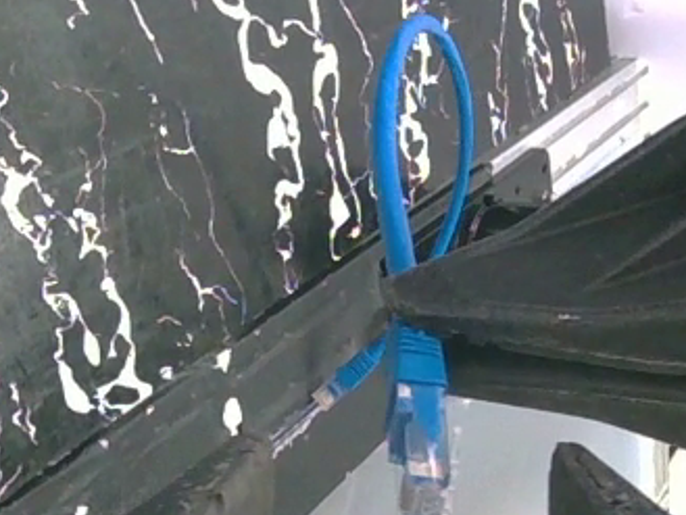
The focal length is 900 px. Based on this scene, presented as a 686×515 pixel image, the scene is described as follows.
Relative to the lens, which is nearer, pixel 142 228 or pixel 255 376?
pixel 142 228

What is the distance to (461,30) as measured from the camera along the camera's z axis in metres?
0.57

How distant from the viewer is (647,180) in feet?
0.57

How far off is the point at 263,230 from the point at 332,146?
0.06 m

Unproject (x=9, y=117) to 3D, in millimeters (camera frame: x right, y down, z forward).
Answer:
(-120, -50, 343)

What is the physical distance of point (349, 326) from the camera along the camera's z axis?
0.52 metres

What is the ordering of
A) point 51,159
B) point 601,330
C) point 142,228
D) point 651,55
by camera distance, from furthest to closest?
point 651,55 > point 142,228 > point 51,159 > point 601,330

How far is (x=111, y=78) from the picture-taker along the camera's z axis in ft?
1.23

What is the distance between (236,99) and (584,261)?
0.29 metres

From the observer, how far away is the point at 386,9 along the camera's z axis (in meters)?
0.51

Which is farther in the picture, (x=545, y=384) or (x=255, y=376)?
(x=255, y=376)

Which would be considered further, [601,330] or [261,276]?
[261,276]

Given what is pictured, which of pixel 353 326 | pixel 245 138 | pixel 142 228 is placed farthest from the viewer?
pixel 353 326

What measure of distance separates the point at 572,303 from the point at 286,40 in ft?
1.06

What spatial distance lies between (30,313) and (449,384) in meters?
0.24

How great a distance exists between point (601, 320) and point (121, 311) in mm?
280

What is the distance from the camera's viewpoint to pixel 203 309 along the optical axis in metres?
0.42

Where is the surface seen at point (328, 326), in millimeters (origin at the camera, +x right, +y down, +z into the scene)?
(-7, 39, 502)

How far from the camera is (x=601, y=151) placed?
74.4 centimetres

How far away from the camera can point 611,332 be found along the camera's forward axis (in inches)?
5.70

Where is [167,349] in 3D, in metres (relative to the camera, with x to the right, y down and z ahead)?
(-0.078, 0.042, 0.411)

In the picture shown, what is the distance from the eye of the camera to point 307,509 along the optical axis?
1.637ft

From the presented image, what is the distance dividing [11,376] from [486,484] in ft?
1.34
